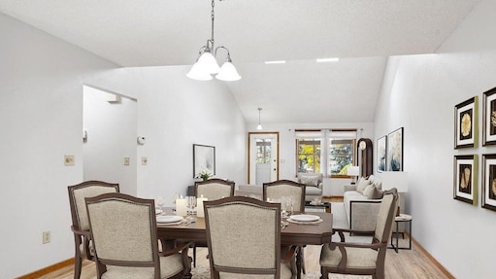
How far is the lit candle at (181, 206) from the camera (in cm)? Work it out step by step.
Edges: (181, 196), (181, 216)
Real size ≈ 16.0 cm
Size in pixels = 216 − 196 = 20 px
Focal length ≈ 350 px
Distance from the camera = focal length × real size ÷ size in pixels = 350 × 16.0 ÷ 20 = 280.0 cm
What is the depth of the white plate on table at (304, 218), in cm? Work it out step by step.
Edges: (287, 219), (321, 219)
Real size ≈ 25.6 cm
Size in pixels = 321 − 287 = 34 px
Distance from the camera = focal length × real size ÷ size in pixels = 350 × 25.6 ÷ 34 = 263.5 cm
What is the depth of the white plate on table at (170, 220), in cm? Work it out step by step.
Edges: (156, 219), (184, 219)
Real size ≈ 20.4 cm
Size in pixels = 184 − 156 = 28 px
Distance from the camera = focal length × real size ÷ size in pixels = 350 × 20.4 ÷ 28 = 255.0 cm
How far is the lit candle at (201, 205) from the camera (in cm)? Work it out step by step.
Edges: (202, 195), (201, 217)
Real size ≈ 17.4 cm
Size in pixels = √((202 − 201)² + (217 − 195)²) = 22 px
Distance from the camera = focal length × real size ÷ size in pixels = 350 × 17.4 ÷ 22 = 276.8 cm
